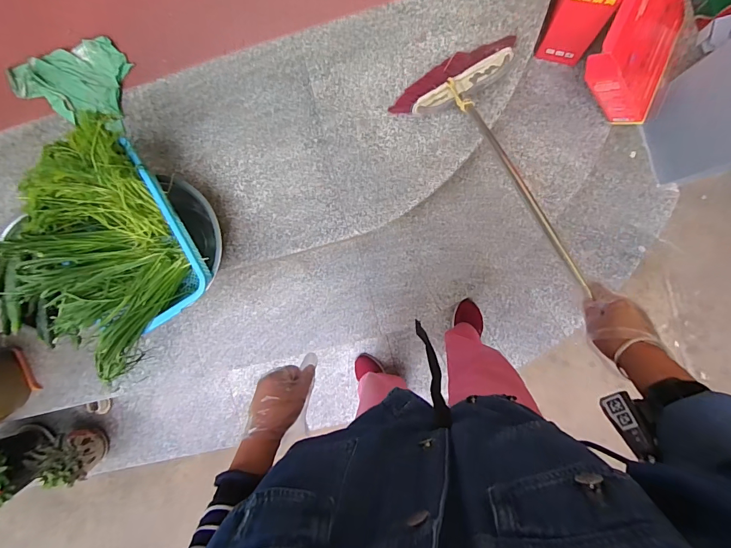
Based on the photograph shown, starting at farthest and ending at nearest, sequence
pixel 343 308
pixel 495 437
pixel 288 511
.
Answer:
pixel 343 308, pixel 495 437, pixel 288 511

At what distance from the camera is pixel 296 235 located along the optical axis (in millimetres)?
1088

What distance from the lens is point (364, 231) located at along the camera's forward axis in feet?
3.498

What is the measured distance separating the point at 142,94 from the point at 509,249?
3.947 ft

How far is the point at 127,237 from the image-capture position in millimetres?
1016

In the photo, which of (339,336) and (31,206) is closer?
(31,206)

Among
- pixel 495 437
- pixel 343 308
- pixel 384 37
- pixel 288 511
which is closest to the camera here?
pixel 288 511

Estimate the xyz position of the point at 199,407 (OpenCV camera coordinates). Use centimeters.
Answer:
(-64.6, 51.9, 147.0)

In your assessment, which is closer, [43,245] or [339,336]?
[43,245]

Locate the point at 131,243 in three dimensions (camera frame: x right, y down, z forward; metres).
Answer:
(-0.629, -0.081, 1.016)

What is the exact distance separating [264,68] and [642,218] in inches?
49.64

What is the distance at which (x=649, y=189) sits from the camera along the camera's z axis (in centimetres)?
122.0

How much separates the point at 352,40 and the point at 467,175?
501mm

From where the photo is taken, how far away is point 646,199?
1.217 m

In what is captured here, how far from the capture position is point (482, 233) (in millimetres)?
1161

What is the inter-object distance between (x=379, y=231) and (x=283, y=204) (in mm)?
306

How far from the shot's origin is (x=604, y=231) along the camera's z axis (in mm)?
1247

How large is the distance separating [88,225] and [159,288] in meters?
0.262

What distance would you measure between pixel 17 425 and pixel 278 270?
4.578ft

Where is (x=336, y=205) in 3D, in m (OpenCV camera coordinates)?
(-0.081, -0.196, 1.075)

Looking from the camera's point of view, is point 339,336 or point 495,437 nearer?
point 495,437

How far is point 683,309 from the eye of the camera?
1.327 metres

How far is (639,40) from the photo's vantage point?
35.52 inches
